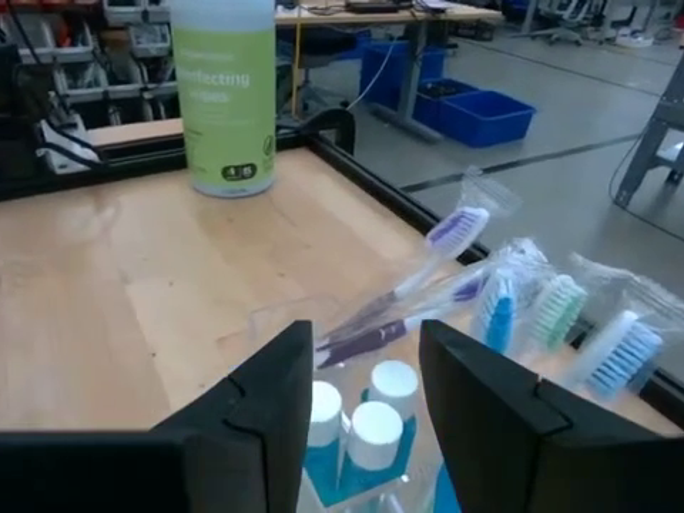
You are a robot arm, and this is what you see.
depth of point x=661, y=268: 80.3 inches
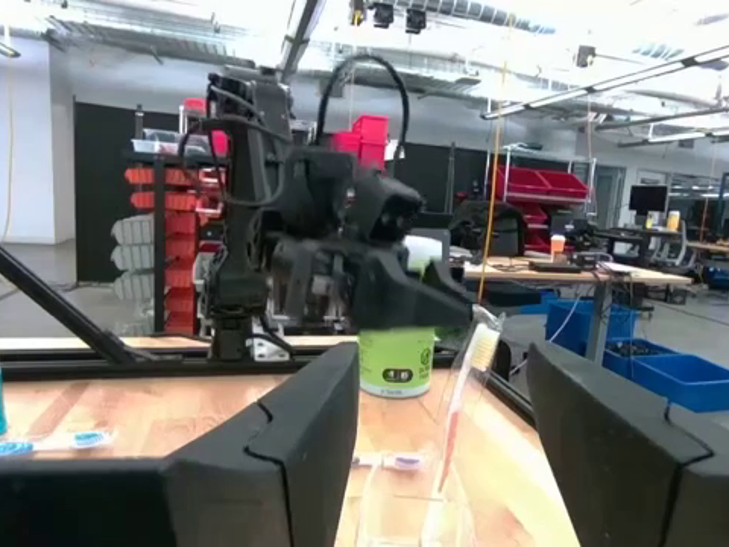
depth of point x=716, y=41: 171.6 inches
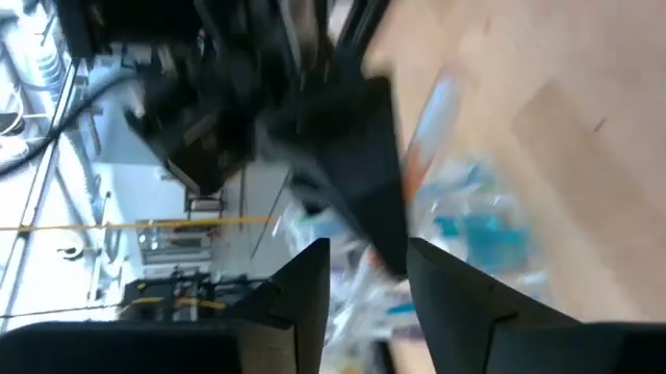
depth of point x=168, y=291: 102.7 inches
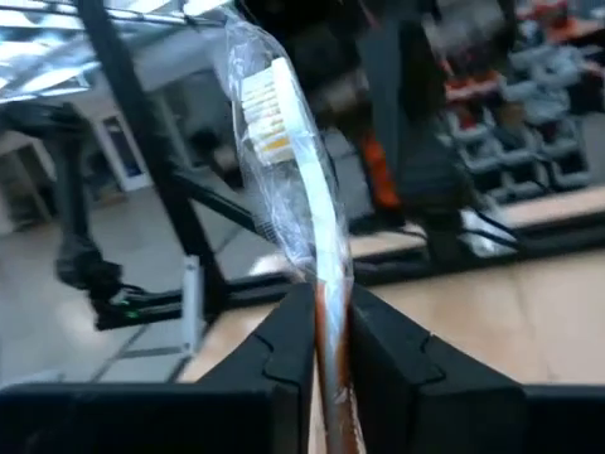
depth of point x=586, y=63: 69.1 inches
